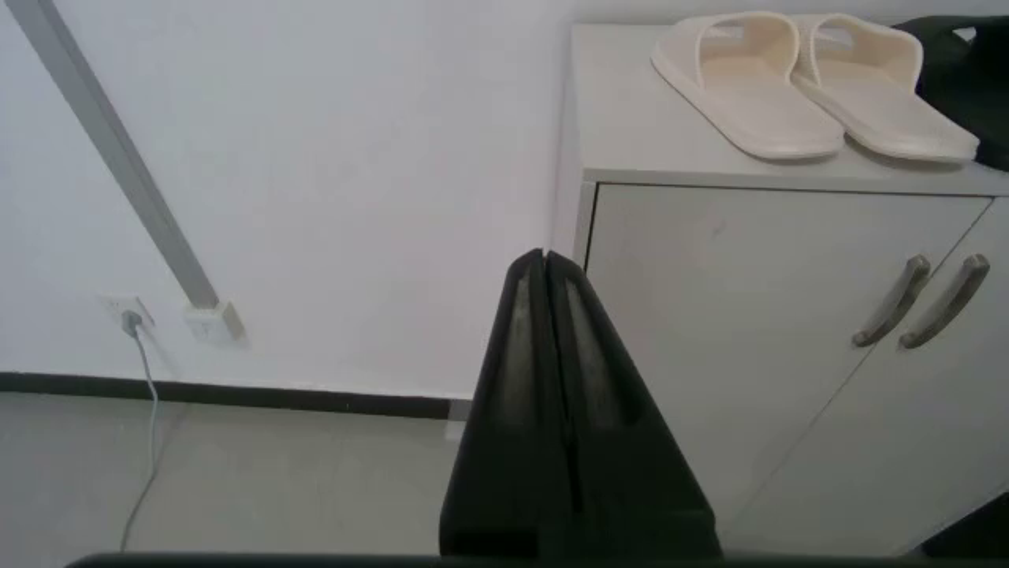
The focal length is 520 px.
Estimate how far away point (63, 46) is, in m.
0.48
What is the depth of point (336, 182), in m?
0.58
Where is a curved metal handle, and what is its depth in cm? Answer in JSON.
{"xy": [975, 267], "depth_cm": 29.9}
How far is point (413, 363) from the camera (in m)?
0.81
